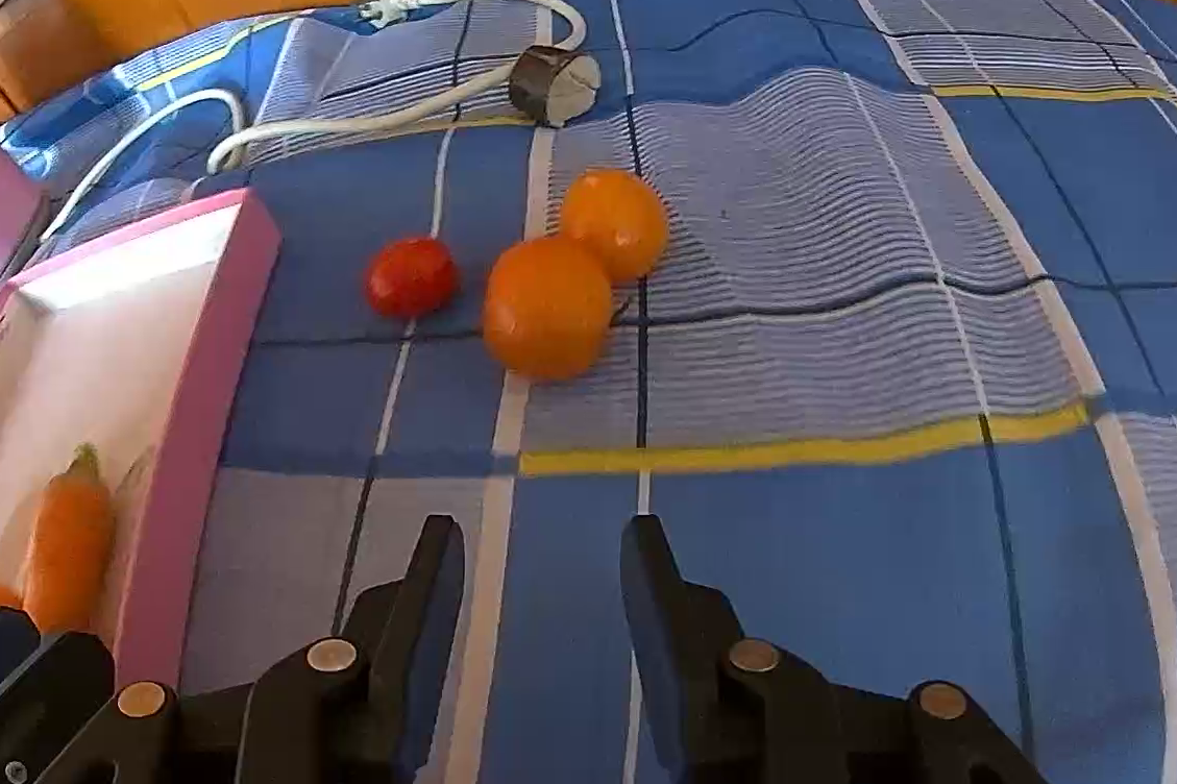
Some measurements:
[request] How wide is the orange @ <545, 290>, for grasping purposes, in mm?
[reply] 34 mm or so.
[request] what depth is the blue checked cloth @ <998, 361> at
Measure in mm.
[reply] Estimated at 145 mm.
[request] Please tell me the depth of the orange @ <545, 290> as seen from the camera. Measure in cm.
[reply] Roughly 16.5 cm from the viewpoint.
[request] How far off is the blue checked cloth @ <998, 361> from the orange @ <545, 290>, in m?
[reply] approx 0.128 m
